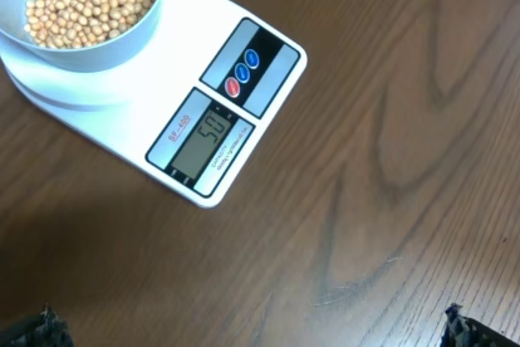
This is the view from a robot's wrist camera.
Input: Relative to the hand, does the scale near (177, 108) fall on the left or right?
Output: Left.
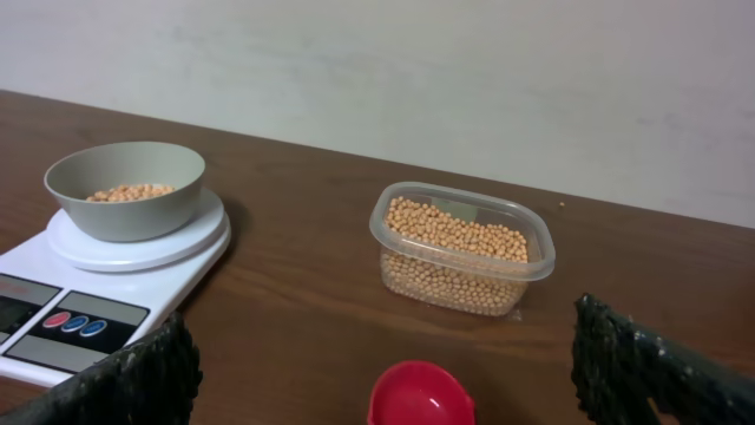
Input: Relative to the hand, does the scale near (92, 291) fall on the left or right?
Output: Left.
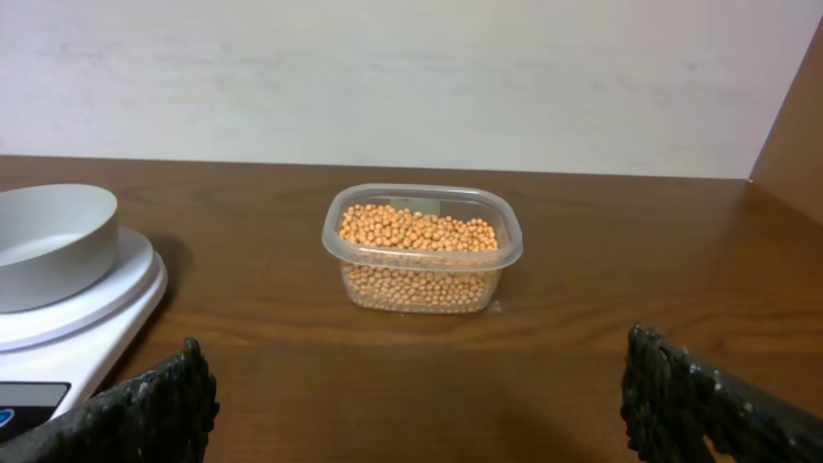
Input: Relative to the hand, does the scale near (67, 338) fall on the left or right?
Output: Left.
